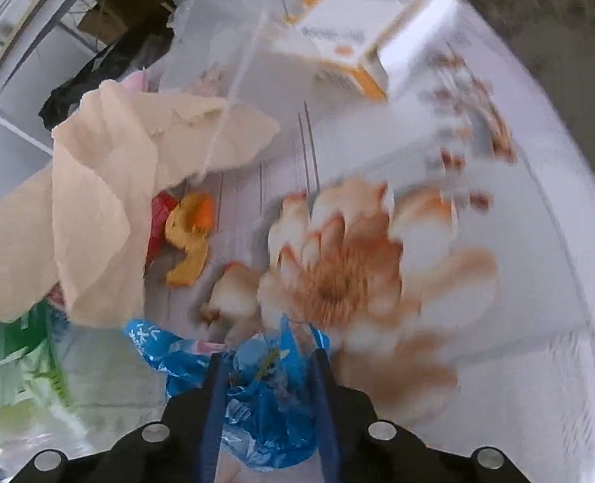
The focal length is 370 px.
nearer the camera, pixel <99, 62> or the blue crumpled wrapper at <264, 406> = the blue crumpled wrapper at <264, 406>
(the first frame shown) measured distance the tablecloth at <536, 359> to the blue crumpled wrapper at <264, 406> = 9.2 centimetres
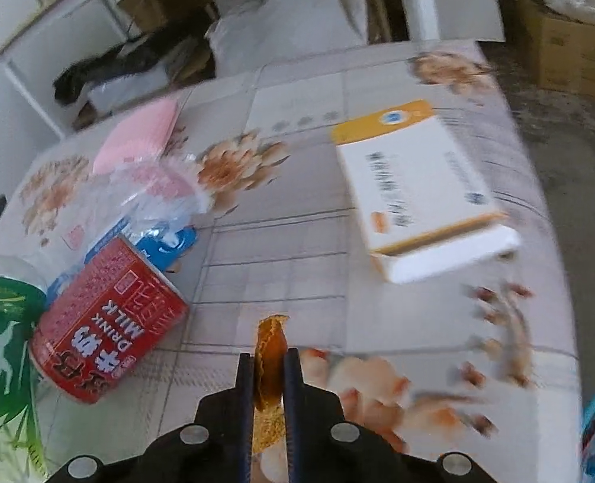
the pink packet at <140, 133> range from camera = 35.0 centimetres
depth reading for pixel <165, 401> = 18.6 centimetres
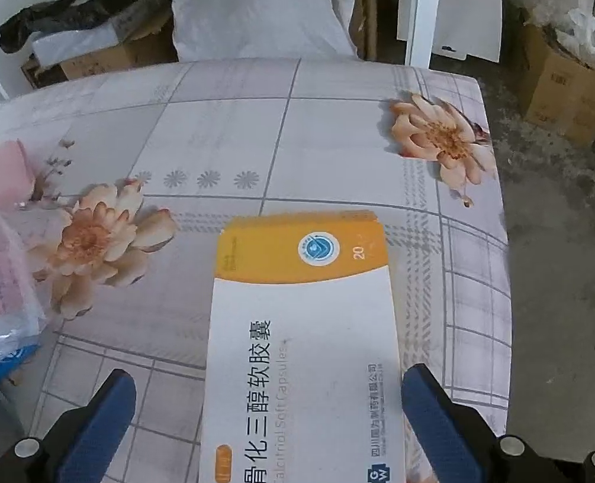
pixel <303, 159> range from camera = 21.7 centimetres
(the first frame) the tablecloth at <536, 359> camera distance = 9.8 centimetres
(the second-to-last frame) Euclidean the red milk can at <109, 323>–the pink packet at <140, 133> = 25.2 centimetres
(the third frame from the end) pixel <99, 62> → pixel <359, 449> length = 128.3 centimetres
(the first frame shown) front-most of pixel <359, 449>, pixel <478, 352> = pixel <359, 449>
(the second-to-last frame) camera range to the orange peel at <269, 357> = 11.0 centimetres
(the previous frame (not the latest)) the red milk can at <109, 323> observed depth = 16.7 centimetres
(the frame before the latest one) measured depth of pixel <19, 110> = 117.4 centimetres
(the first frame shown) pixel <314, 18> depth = 20.3 centimetres
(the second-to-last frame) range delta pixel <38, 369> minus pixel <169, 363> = -5.1 centimetres
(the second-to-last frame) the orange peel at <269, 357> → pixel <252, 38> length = 113.1 centimetres
